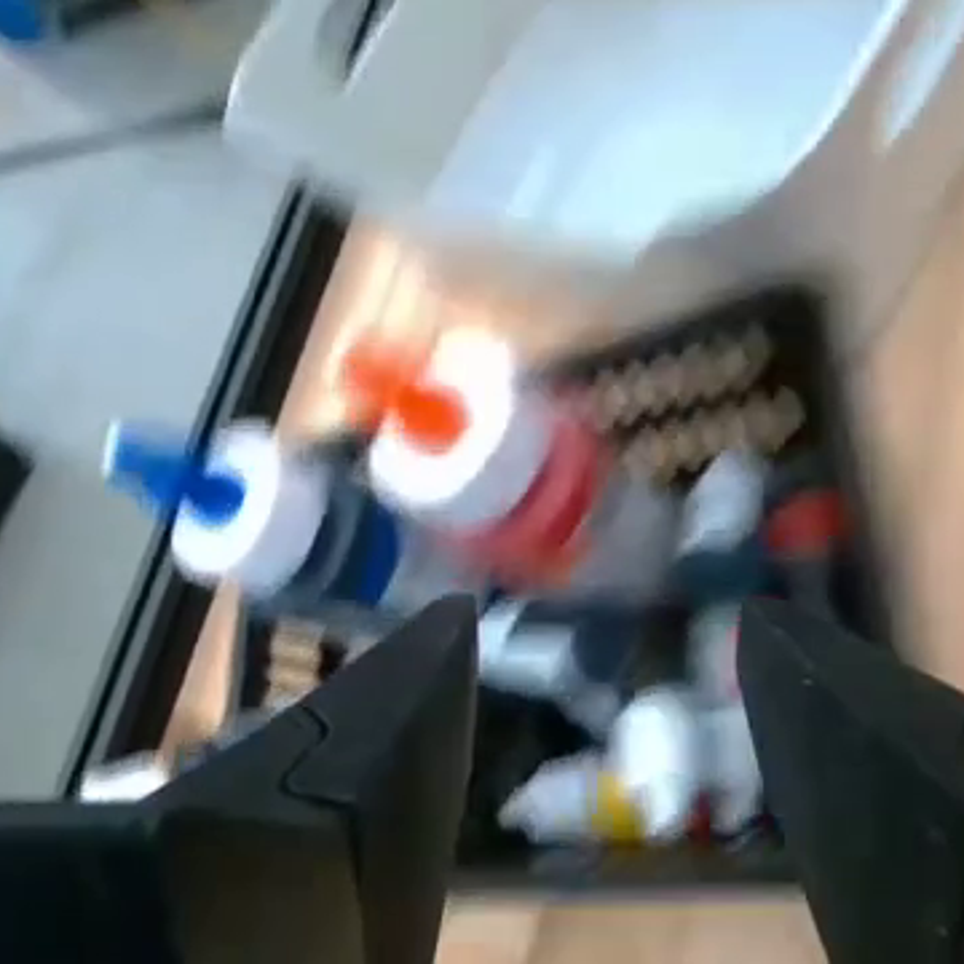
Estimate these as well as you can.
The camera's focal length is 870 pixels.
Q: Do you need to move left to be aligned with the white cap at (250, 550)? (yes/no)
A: Yes
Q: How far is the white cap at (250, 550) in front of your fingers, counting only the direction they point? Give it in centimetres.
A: In the gripper's forward direction, the gap from the tips to the white cap at (250, 550) measures 5.4 cm.
